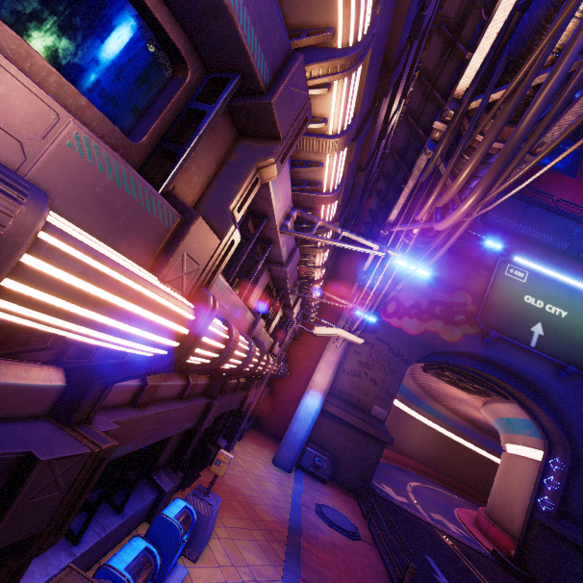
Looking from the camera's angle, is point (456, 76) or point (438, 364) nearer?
point (456, 76)

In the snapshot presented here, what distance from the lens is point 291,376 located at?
22701 mm

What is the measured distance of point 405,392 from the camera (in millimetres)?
45514

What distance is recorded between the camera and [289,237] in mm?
7741

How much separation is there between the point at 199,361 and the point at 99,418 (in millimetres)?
1364

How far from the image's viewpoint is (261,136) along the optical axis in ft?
12.6

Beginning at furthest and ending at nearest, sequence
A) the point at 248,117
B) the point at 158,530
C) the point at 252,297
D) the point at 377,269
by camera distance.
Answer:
the point at 377,269
the point at 252,297
the point at 158,530
the point at 248,117

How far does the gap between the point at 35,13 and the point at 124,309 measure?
2361 mm

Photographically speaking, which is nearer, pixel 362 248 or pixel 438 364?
pixel 362 248

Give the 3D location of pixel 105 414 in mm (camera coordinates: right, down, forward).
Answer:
(-2360, 1562, 3884)

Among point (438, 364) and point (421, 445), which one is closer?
point (438, 364)

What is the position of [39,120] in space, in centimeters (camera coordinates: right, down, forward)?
(-161, -109, 201)

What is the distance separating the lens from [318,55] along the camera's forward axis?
4.33 m

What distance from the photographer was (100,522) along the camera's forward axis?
210 inches

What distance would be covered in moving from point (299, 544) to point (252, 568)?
2.72 metres

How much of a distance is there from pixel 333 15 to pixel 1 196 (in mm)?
4355

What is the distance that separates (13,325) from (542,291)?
26821 mm

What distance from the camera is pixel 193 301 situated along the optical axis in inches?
134

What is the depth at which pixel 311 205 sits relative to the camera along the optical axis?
324 inches

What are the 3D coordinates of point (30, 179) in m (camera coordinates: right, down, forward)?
(-1.70, -0.73, 2.04)

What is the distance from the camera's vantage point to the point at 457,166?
780 cm

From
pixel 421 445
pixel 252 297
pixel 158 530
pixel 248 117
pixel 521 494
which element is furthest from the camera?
pixel 421 445

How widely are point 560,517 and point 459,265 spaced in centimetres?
1788
